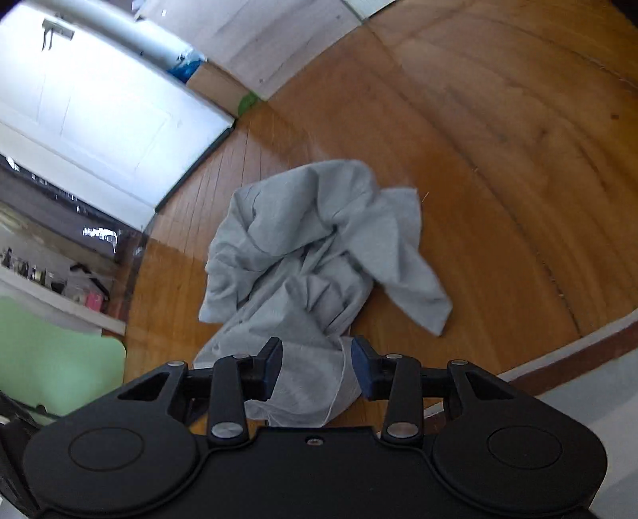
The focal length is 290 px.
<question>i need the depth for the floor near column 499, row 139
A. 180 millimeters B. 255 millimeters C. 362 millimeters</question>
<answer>B</answer>
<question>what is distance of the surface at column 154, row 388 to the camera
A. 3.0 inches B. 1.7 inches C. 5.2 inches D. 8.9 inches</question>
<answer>A</answer>
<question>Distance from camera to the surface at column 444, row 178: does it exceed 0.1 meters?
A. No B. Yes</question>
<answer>B</answer>
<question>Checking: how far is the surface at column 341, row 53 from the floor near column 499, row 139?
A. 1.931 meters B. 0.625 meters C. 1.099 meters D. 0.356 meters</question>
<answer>B</answer>
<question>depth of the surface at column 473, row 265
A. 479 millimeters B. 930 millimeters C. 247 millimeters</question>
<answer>C</answer>
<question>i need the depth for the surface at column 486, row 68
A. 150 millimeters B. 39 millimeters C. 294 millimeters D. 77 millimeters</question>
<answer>C</answer>
